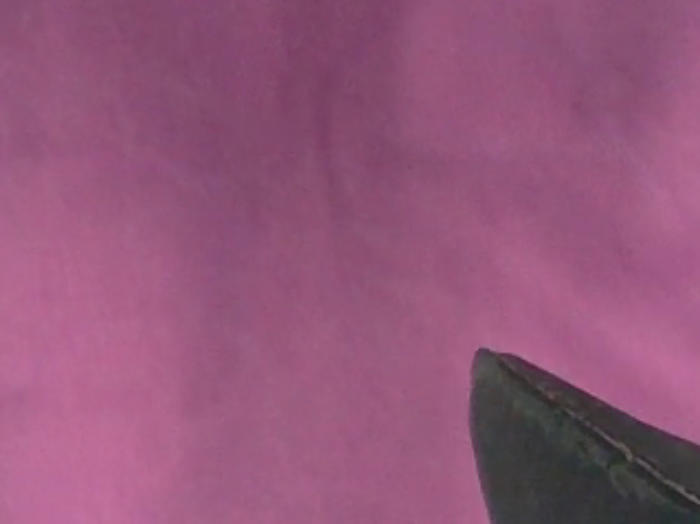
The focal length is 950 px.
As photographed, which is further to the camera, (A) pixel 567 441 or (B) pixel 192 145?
(B) pixel 192 145

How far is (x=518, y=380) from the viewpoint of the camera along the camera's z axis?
132 mm

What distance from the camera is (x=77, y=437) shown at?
24.7cm

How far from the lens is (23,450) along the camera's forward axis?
253mm

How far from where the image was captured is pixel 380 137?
7.77 inches

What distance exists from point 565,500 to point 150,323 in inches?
5.29

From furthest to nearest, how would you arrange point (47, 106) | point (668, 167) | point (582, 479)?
point (47, 106) → point (668, 167) → point (582, 479)

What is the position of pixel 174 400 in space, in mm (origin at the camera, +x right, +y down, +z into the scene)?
(-45, 35, 235)

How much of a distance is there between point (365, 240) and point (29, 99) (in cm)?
8.3

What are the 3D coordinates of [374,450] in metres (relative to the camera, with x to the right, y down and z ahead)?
(0.005, 0.045, 0.229)

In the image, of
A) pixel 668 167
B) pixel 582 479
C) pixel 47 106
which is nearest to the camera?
pixel 582 479

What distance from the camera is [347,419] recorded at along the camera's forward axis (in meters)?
0.227

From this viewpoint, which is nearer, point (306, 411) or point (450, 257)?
point (450, 257)

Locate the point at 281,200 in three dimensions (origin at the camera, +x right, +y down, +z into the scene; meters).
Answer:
(-0.016, -0.013, 0.208)

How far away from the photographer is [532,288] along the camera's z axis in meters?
0.204

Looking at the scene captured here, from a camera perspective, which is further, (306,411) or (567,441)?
(306,411)

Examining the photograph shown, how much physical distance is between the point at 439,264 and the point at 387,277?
0.039 ft

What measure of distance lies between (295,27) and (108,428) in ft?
0.383

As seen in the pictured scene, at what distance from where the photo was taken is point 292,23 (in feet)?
0.628

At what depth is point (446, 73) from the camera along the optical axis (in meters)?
0.190

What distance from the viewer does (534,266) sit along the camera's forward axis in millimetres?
202
